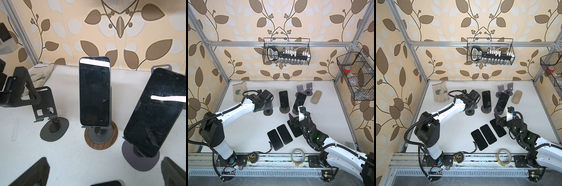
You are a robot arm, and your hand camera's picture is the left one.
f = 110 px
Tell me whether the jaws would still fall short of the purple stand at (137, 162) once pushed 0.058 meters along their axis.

yes

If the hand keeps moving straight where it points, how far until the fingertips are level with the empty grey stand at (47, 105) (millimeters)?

203

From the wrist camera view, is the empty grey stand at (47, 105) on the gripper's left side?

yes

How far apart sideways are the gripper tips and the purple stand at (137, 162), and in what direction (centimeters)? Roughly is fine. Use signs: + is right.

8

